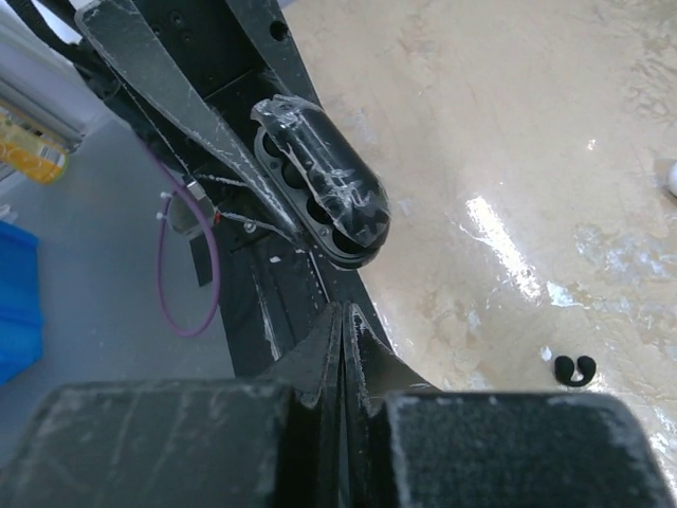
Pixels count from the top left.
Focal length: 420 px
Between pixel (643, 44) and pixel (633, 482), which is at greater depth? Pixel (643, 44)
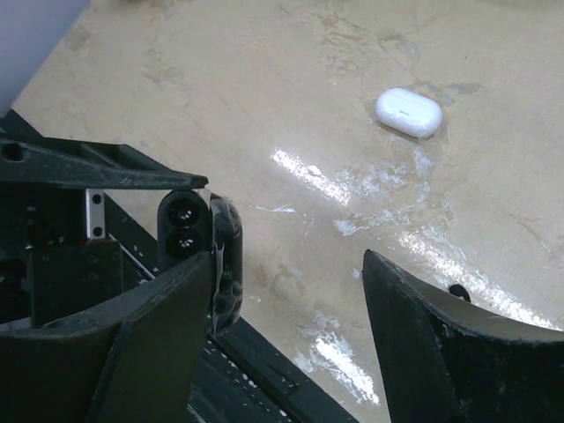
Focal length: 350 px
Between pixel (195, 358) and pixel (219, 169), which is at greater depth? Pixel (219, 169)
